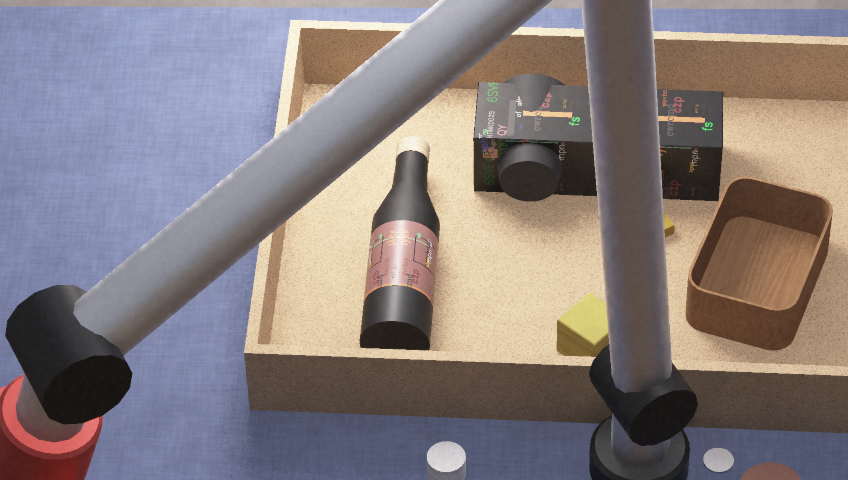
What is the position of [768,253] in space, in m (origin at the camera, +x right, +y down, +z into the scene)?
(0.303, 0.012, 2.574)

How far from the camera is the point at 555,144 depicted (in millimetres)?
2582

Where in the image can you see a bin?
(758,263)

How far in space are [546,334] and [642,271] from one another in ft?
1.11

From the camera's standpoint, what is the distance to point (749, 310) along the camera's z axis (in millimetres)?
2476

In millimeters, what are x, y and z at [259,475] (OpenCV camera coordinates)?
(-137, 196, 2428)

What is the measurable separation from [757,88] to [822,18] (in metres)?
0.13

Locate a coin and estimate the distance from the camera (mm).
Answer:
(718, 460), 2426 mm

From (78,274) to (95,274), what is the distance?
15mm

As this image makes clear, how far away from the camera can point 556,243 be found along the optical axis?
2.59 metres

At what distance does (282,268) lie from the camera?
257.8cm

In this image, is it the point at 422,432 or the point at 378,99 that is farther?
the point at 422,432

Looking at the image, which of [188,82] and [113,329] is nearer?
[113,329]

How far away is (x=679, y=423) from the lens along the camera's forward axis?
233.9cm

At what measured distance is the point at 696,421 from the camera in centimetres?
244.7

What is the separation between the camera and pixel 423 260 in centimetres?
251.0

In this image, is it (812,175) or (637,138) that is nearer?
(637,138)

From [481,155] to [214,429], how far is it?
0.35m

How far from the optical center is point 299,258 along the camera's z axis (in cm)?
258.6
